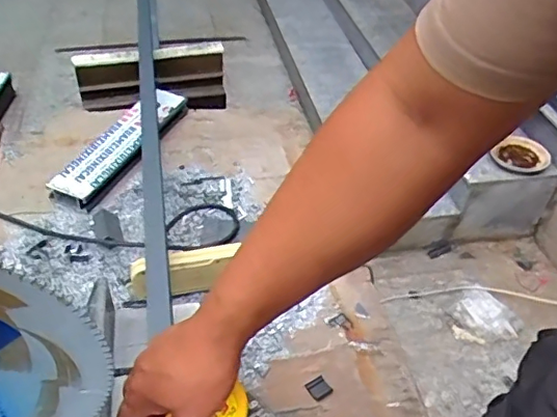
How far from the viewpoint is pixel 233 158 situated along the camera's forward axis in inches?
41.98

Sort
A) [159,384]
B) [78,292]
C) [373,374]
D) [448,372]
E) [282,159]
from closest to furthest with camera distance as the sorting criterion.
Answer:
1. [159,384]
2. [373,374]
3. [78,292]
4. [282,159]
5. [448,372]

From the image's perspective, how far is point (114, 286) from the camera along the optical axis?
826mm

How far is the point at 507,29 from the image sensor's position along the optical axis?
1.028ft

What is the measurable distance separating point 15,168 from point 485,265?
1.46 m

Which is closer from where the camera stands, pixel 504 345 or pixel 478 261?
pixel 504 345

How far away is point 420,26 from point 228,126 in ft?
2.67

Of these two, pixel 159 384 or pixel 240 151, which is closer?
pixel 159 384

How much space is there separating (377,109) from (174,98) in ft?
2.78

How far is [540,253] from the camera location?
1927 millimetres

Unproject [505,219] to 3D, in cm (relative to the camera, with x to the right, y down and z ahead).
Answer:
(72.0, 3.5, 186.8)

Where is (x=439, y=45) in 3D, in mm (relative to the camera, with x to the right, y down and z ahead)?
(98, -101, 360)

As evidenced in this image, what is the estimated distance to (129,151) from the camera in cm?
101.1

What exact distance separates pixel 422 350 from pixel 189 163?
89.2cm

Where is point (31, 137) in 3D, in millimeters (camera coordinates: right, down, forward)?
(-470, -136, 1081)

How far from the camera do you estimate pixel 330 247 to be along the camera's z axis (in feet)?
1.47

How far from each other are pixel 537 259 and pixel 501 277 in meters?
0.16

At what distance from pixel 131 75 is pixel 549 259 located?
144.7 cm

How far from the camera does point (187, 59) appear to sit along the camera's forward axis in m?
1.23

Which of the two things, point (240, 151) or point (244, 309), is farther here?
point (240, 151)

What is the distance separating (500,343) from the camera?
1633 mm

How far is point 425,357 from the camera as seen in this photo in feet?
5.13

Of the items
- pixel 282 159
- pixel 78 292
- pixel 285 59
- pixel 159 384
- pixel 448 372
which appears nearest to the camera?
pixel 159 384
